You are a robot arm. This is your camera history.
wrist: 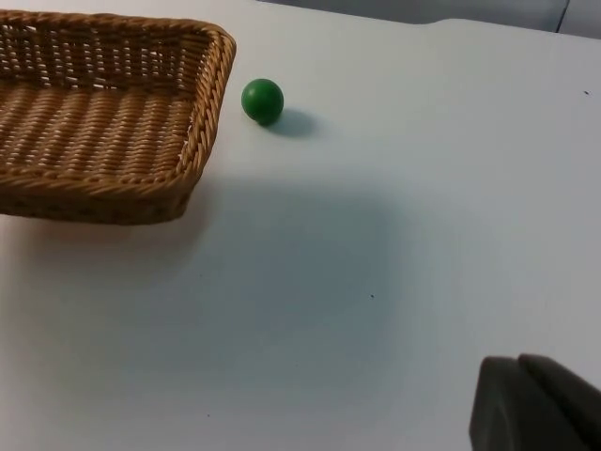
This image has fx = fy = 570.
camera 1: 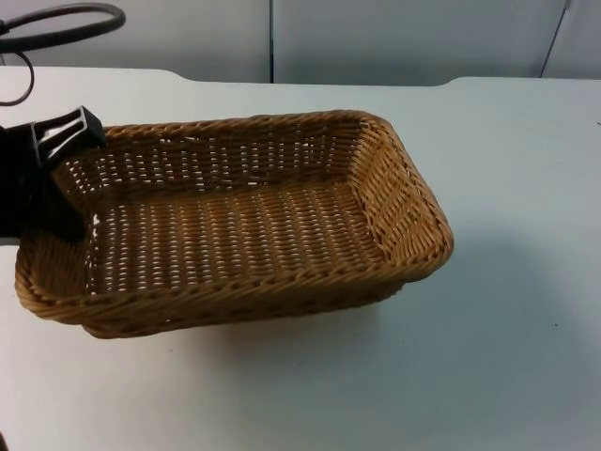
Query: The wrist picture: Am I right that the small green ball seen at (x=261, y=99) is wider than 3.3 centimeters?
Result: Yes
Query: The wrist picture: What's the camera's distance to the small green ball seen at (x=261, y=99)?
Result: Approximately 56.8 centimeters
